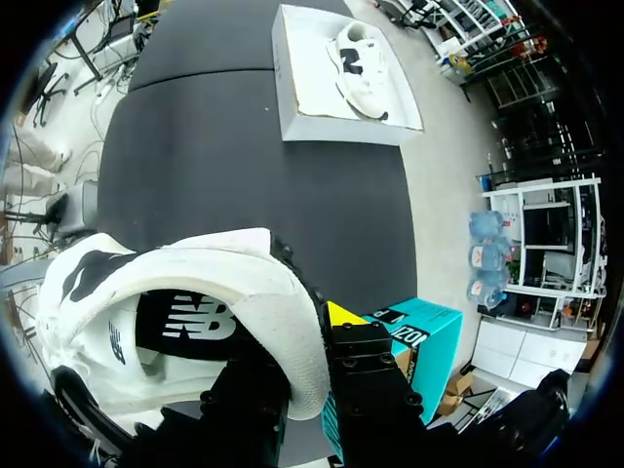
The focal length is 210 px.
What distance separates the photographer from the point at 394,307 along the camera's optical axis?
430 millimetres

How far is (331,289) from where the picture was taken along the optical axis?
1.293 ft

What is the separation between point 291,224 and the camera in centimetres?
37.1

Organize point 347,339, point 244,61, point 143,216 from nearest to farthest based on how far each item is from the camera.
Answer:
point 347,339 → point 143,216 → point 244,61

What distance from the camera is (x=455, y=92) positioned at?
1.95m

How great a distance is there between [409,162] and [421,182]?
204mm

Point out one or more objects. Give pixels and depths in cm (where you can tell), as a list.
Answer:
- teal box (429, 328): 30.3 cm
- heel wall (243, 283)

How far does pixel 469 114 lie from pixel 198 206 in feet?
11.18

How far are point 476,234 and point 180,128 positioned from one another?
8.073ft

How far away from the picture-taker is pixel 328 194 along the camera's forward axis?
39.5cm

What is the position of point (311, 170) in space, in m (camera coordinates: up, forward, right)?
(0.115, 0.385, -0.005)

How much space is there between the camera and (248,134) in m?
0.35

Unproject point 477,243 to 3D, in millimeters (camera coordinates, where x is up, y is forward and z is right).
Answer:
(-146, 1766, 1813)

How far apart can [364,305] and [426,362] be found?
266 millimetres

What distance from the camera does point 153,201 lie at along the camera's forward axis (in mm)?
286

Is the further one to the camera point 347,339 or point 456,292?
point 456,292

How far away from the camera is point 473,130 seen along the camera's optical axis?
1.99 meters

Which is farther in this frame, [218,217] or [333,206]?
[333,206]
